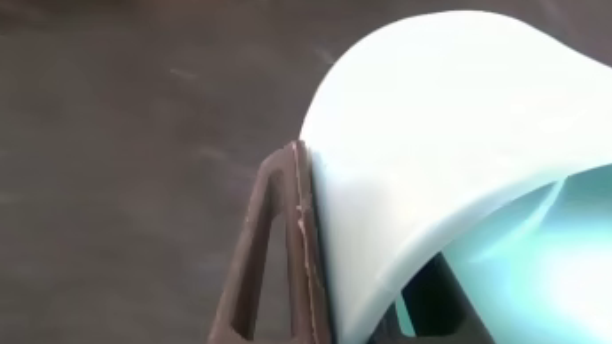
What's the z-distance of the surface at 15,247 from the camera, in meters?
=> 0.252
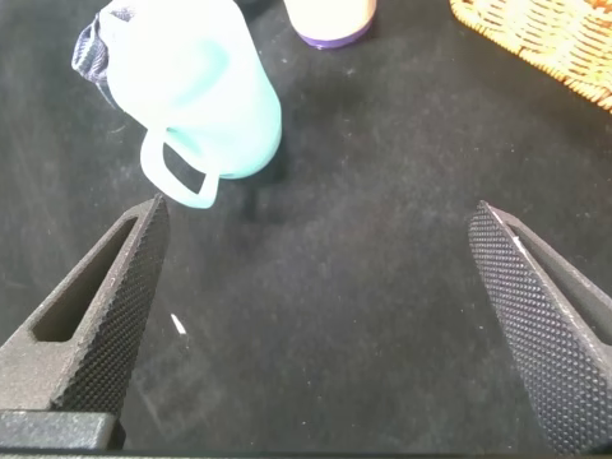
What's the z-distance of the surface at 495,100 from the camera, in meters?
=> 0.257
